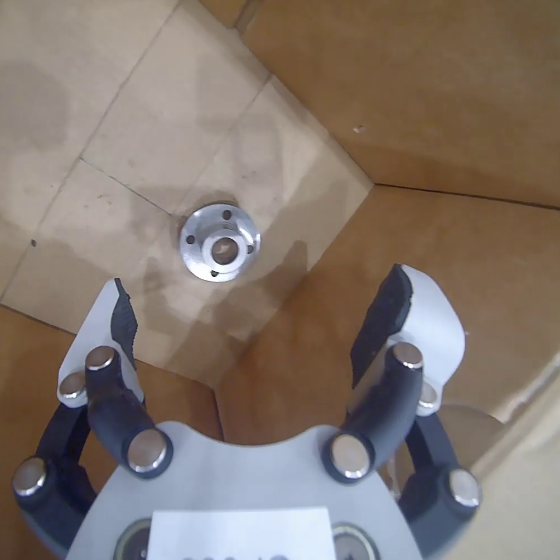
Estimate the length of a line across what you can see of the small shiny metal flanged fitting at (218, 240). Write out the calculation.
Actual size: about 5.6 cm
Endpoints: (188, 268), (247, 215)
Size in the image = sqrt((247 - 188)^2 + (268 - 215)^2) = 79 px
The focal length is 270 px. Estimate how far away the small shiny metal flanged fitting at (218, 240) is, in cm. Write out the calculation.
Depth = focal length * actual size / size in the image = 270 * 5.6 / 79 = 19.1 cm
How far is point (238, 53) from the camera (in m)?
0.160
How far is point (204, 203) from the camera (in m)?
0.186
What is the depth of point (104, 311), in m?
0.097
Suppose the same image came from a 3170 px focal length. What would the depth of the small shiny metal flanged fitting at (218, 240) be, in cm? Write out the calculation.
Depth = focal length * actual size / size in the image = 3170 * 5.6 / 79 = 224.7 cm
